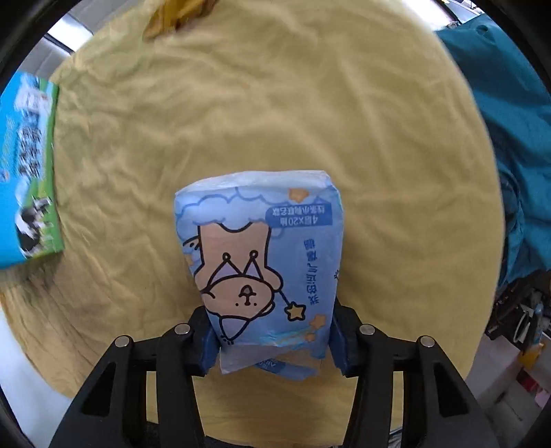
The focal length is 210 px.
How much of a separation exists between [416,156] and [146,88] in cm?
24.9

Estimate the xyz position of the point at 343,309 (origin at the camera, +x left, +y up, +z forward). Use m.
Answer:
(-0.033, -0.035, 0.092)

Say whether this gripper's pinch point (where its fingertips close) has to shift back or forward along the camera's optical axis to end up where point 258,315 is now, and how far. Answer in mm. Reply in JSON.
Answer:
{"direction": "back", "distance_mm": 49}

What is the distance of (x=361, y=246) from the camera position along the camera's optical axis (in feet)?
0.473

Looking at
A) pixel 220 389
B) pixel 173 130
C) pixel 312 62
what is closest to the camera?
pixel 312 62

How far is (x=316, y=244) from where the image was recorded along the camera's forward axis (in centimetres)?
7.6

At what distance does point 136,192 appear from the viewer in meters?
0.157

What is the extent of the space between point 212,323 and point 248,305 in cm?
1.9

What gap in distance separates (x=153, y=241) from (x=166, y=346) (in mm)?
122

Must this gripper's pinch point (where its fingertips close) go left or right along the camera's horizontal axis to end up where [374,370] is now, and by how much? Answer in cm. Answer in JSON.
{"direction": "right", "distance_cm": 3.2}

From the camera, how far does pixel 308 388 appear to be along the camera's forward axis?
16.7 centimetres

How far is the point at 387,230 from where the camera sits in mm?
140

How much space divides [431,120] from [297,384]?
266 millimetres

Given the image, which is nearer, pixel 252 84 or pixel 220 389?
pixel 252 84

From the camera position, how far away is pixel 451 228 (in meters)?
0.133

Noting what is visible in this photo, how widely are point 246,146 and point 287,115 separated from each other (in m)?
0.037

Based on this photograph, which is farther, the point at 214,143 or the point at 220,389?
the point at 220,389

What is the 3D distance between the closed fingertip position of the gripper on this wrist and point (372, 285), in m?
0.079

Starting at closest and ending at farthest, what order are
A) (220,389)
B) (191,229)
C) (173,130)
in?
(191,229), (173,130), (220,389)

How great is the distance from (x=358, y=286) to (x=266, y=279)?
0.102m

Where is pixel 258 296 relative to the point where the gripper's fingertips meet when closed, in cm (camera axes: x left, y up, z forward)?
(0.7, 1.3, -5.1)

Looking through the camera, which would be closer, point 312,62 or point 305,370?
point 305,370

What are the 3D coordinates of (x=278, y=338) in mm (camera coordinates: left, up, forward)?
(-2, -44, 82)

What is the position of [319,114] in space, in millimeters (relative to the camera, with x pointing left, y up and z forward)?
(-32, 85, 131)

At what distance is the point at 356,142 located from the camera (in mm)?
131

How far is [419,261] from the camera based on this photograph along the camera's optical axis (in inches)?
5.58

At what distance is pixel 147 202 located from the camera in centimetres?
15.8
